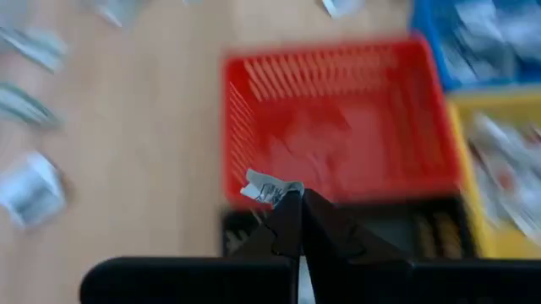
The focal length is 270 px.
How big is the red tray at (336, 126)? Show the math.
Physical size ≈ 14.8 cm
Edge pixels: (225, 133), (446, 114)
Size in the image = sqrt((446 - 225)^2 + (133 - 114)^2) = 222 px
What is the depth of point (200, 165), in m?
0.242
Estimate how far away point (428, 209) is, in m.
0.192
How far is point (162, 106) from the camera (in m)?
0.261
